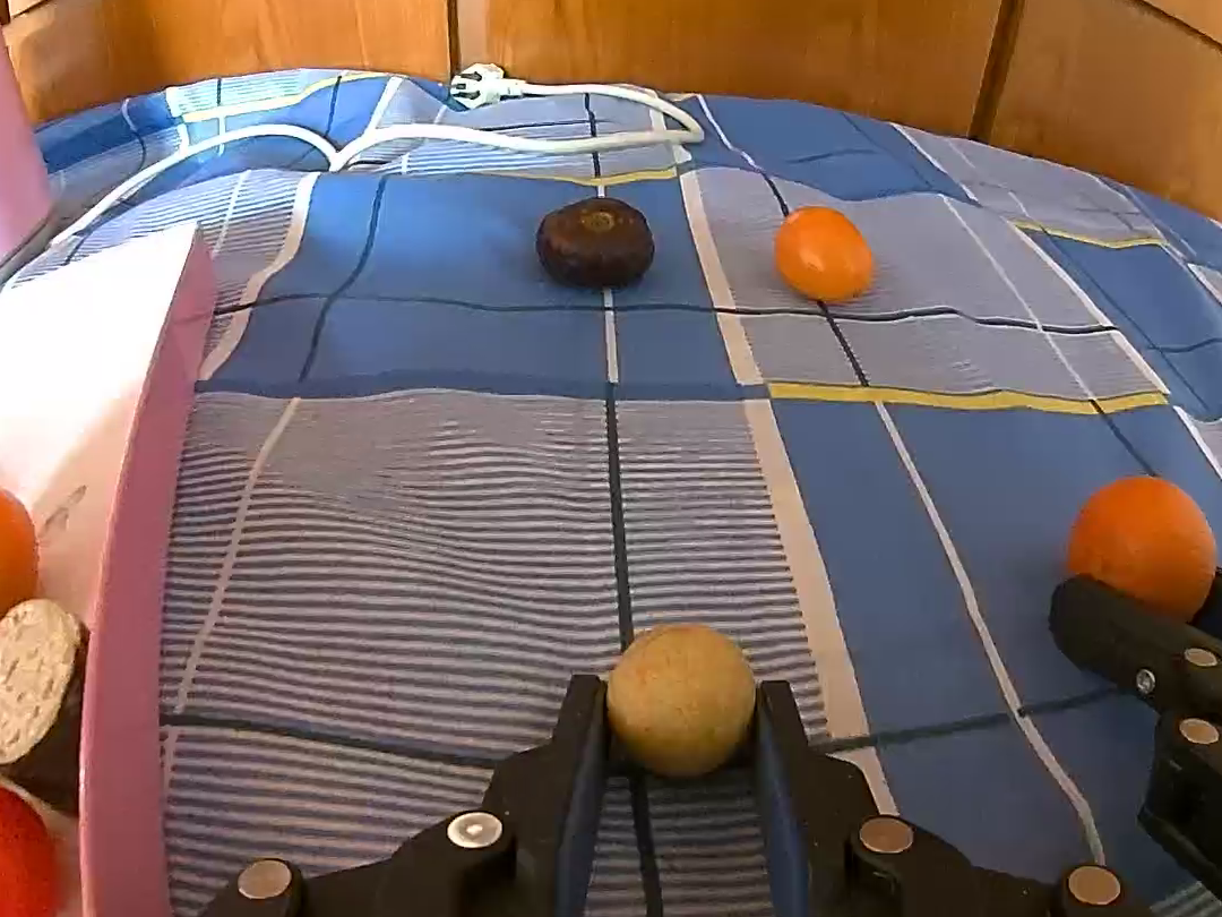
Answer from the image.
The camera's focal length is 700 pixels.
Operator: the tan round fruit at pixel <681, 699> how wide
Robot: 25 mm
